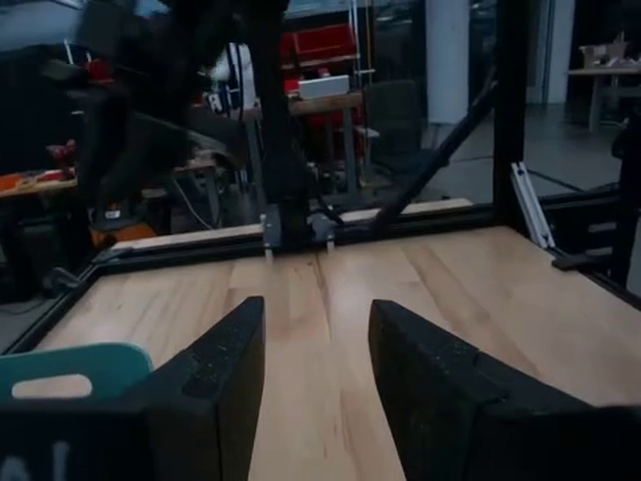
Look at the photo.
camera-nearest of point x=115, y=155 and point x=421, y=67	point x=115, y=155
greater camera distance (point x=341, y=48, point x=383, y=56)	point x=383, y=56
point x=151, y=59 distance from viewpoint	31 cm
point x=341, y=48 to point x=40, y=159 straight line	285 cm
